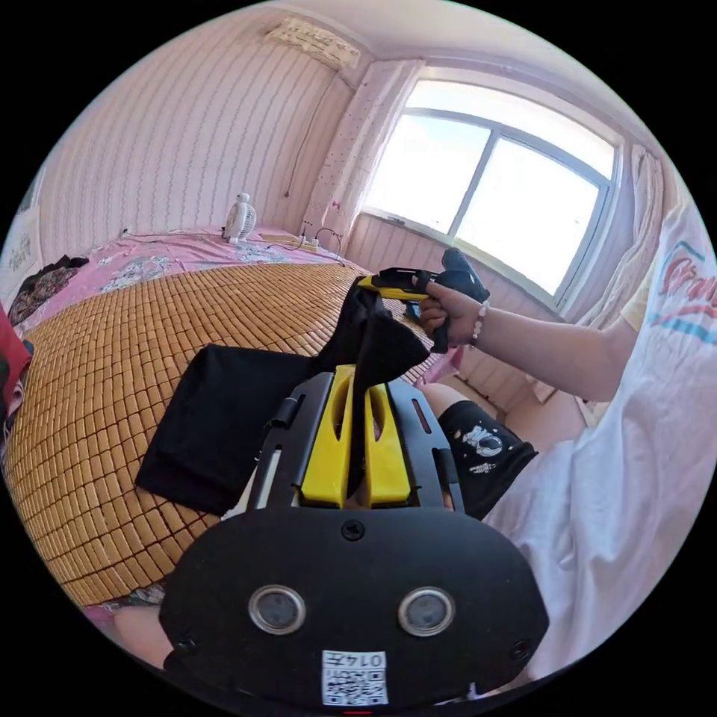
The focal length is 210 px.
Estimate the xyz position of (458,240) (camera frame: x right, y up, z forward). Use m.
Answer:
(0.764, 0.972, 1.378)

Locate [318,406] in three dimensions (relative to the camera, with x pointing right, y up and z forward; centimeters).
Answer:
(-1.9, -1.8, 9.0)

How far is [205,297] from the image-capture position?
0.511m

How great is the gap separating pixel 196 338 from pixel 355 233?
1.808 metres

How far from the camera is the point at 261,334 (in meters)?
0.471

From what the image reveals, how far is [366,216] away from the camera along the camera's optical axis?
63.57 inches

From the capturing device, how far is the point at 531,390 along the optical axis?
125.9cm

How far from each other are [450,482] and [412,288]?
28.4 cm

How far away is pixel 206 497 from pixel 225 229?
1405 millimetres

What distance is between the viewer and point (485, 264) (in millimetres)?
1295

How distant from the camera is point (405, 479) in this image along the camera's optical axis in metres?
0.064

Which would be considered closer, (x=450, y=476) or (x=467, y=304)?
(x=450, y=476)

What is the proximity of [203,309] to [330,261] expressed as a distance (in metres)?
0.877

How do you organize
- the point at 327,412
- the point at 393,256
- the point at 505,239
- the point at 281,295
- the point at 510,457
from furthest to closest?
the point at 393,256
the point at 505,239
the point at 281,295
the point at 510,457
the point at 327,412

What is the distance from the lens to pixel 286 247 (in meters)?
1.154

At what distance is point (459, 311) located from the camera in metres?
0.284

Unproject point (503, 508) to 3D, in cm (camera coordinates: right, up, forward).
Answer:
(18.4, -18.6, 19.7)

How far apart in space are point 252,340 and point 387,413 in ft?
1.472

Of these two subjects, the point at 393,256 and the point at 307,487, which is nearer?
the point at 307,487

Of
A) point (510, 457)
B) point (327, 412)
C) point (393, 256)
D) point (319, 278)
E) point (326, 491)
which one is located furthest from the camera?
point (393, 256)

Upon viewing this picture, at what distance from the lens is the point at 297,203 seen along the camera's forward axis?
5.351 feet

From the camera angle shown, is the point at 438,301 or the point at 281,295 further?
the point at 281,295

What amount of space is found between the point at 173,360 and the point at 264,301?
1.130 ft
